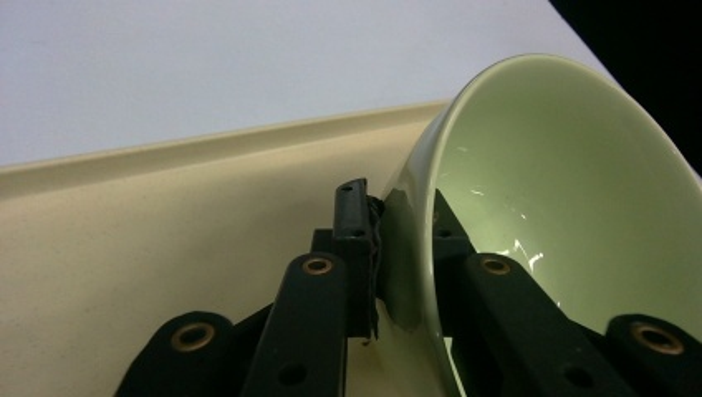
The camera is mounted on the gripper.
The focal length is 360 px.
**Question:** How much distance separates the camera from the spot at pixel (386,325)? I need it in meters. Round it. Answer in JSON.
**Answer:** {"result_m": 0.09}

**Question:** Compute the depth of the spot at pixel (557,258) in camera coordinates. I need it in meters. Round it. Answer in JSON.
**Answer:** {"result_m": 0.18}

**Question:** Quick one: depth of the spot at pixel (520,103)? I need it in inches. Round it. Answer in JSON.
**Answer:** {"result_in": 6}

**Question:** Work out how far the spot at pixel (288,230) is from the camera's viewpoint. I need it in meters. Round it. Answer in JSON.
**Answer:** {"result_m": 0.17}

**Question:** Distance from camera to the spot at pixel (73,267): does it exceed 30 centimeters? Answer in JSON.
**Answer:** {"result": false}

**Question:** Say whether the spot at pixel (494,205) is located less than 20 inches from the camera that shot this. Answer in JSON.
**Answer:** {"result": true}

